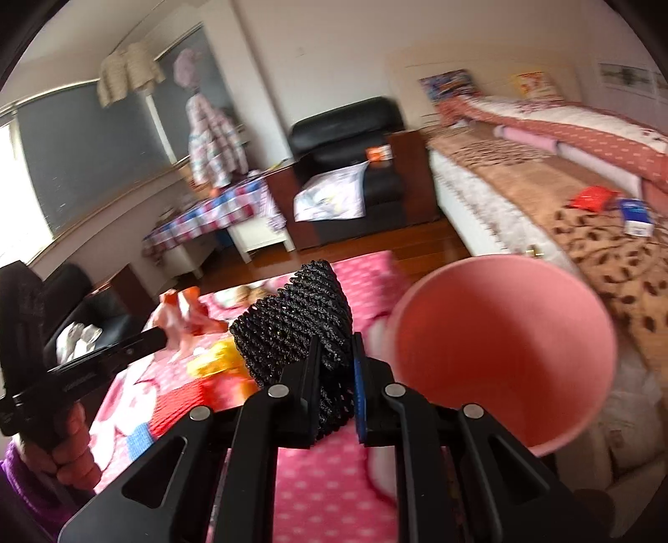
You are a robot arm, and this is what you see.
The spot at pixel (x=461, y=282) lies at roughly 27.3 centimetres from the camera.
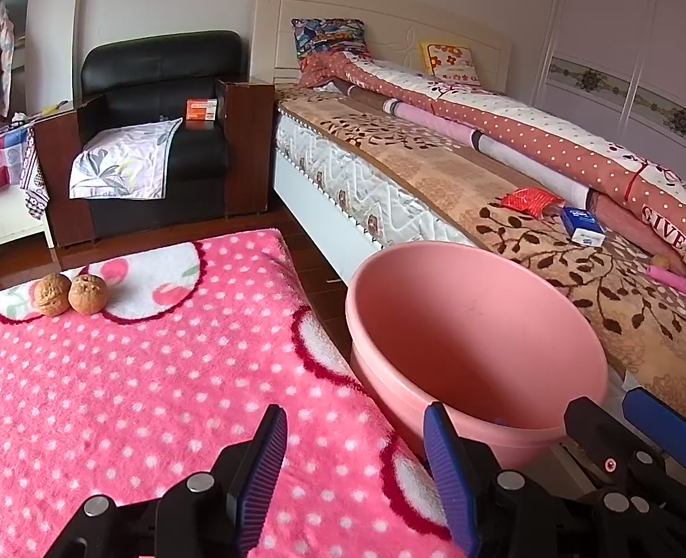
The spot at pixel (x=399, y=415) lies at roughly 21.5 centimetres from the camera.
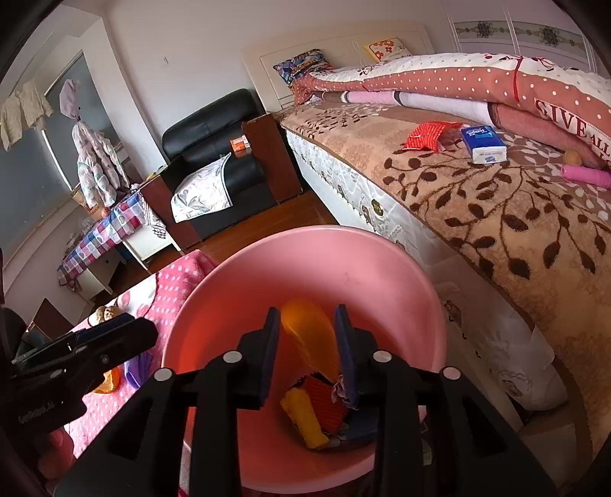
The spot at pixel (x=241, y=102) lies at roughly 145.1 centimetres from the camera.
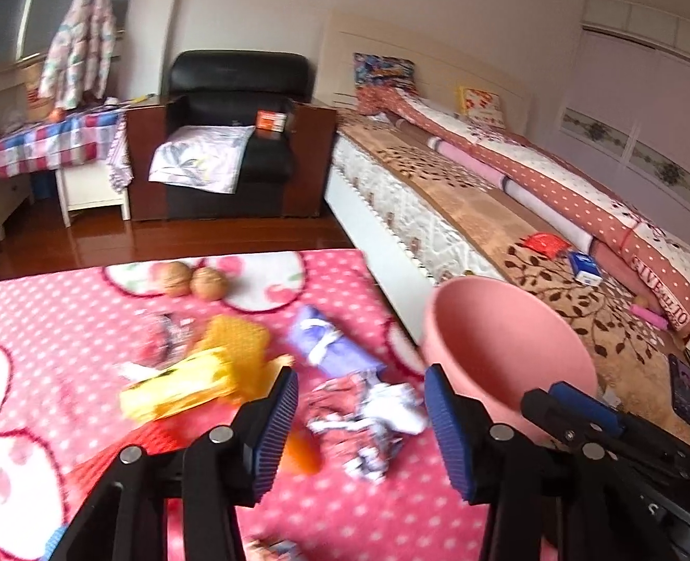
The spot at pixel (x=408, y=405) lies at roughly 21.0 centimetres from the camera.
